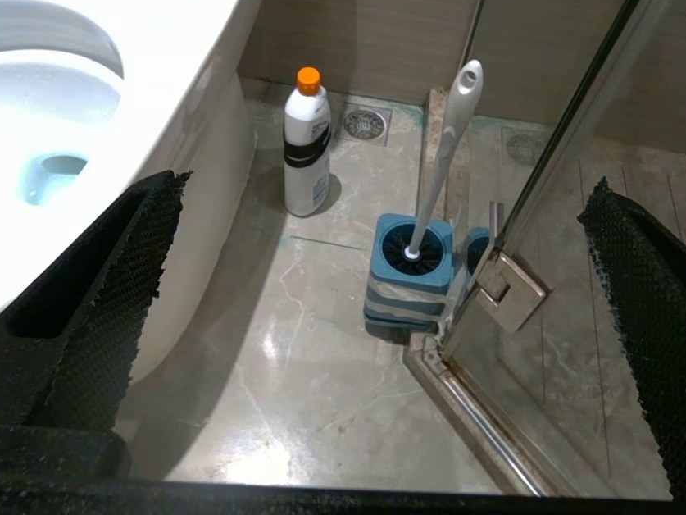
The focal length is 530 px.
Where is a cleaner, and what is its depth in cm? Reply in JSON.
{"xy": [307, 111], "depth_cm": 72.0}
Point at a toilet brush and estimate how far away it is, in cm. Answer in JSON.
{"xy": [413, 263], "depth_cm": 66.8}
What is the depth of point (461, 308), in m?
0.58
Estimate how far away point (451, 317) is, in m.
0.64
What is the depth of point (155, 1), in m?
0.54
